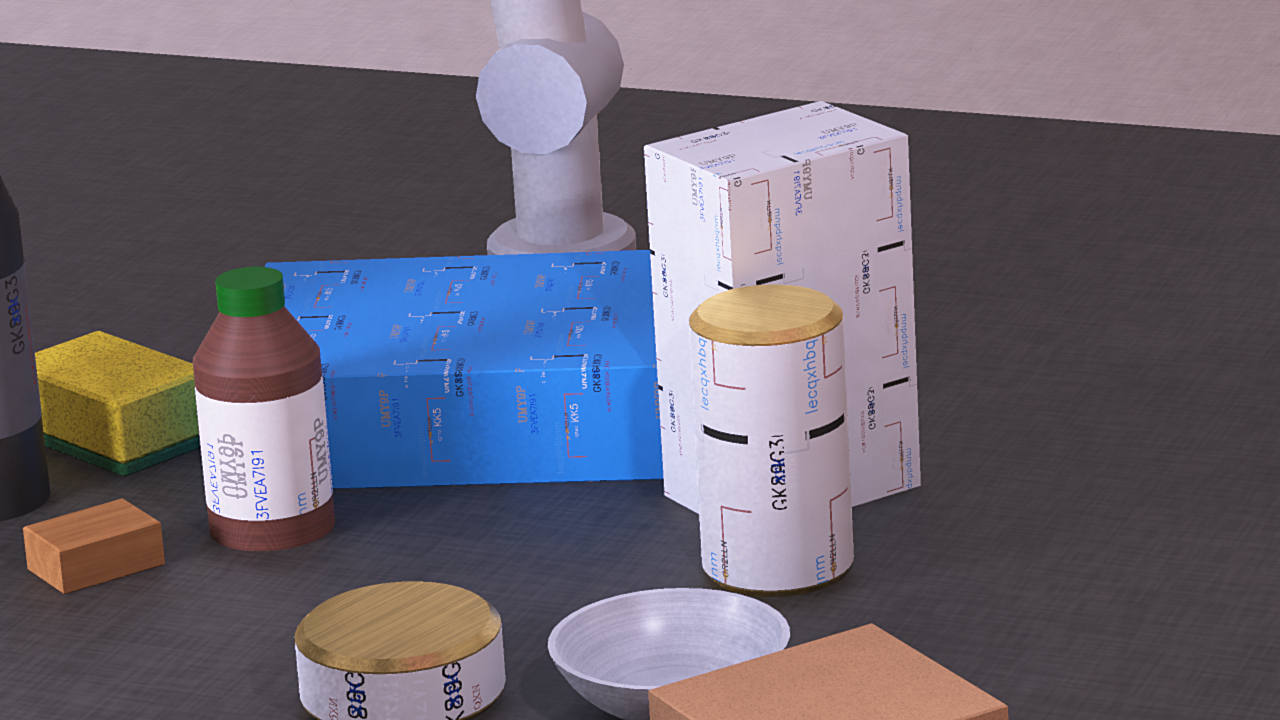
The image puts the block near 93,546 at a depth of 1.93 m.
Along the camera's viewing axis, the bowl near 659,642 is 1.82 m out.
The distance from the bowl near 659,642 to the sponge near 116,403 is 0.35 m.
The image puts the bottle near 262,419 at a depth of 1.94 m.
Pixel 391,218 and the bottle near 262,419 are 0.46 m apart.
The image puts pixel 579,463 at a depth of 2.02 m.
